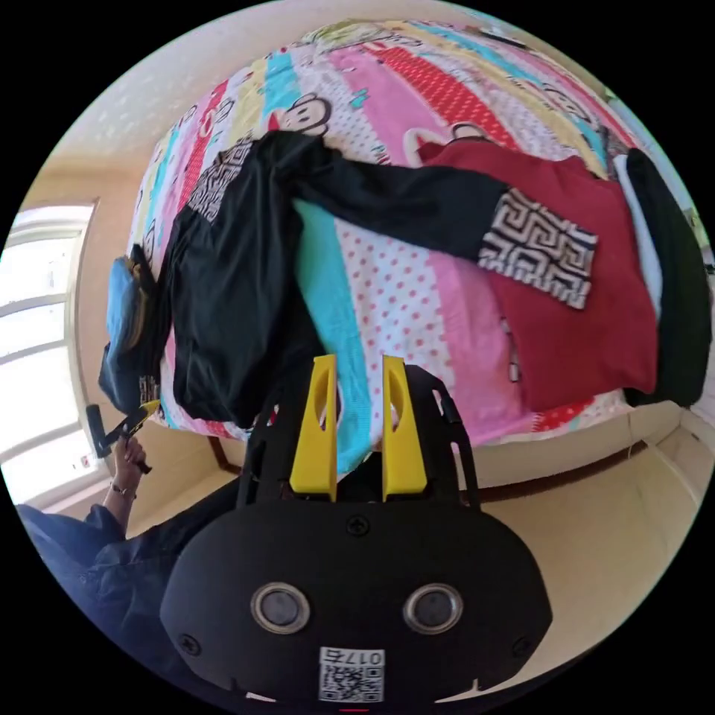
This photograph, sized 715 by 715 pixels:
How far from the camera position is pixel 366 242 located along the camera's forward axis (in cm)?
26.0

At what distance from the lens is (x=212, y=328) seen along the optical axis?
0.336 m

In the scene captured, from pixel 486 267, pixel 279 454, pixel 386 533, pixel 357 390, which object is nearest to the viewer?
pixel 386 533

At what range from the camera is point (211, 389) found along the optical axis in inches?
14.53

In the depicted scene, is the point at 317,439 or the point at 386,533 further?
the point at 317,439

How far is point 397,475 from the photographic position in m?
0.062

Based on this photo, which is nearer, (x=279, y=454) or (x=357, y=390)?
(x=279, y=454)

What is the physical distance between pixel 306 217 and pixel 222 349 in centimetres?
26.8

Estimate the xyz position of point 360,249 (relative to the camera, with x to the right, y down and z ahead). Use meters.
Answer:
(0.002, -0.160, 0.264)

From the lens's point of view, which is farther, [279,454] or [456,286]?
[456,286]

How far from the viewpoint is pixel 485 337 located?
8.71 inches

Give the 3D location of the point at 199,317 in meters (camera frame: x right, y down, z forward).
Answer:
(-0.322, -0.097, 0.346)

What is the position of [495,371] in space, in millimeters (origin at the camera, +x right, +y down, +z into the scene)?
(165, 7, 220)

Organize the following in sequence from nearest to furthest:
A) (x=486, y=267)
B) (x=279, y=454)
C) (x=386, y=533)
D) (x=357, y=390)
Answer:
1. (x=386, y=533)
2. (x=279, y=454)
3. (x=486, y=267)
4. (x=357, y=390)

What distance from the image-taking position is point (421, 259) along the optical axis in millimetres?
238

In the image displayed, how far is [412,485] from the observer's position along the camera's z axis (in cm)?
6.0

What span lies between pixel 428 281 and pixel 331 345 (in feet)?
0.506

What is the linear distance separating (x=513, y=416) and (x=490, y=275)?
0.580 feet

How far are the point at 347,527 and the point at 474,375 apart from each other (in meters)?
0.235

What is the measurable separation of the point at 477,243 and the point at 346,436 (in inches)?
12.17

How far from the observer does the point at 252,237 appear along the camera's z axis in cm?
28.7

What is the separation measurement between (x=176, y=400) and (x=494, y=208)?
74.7cm

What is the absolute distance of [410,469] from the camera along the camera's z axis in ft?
0.210
